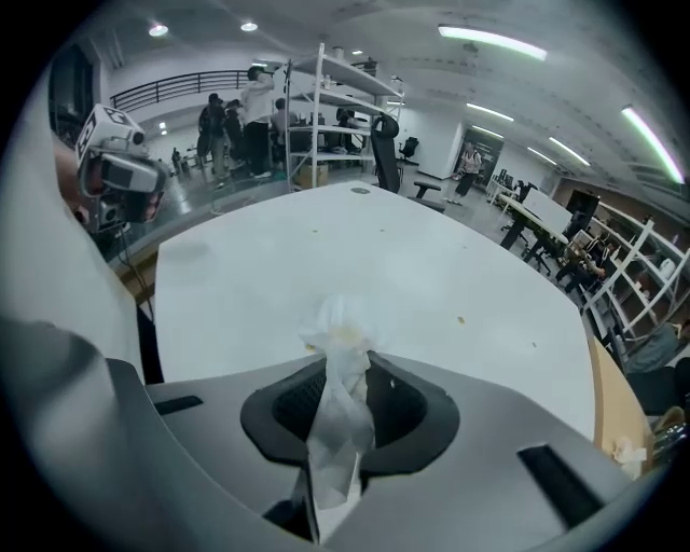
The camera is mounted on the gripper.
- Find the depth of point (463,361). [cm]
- Close to 13.7 cm.
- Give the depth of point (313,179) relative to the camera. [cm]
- Depth: 185.8 cm.
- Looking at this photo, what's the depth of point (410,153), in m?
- Maybe 5.017 m.
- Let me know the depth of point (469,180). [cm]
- Looks like 266.0 cm.
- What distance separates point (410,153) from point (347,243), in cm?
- 685.7 cm
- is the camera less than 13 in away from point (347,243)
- yes
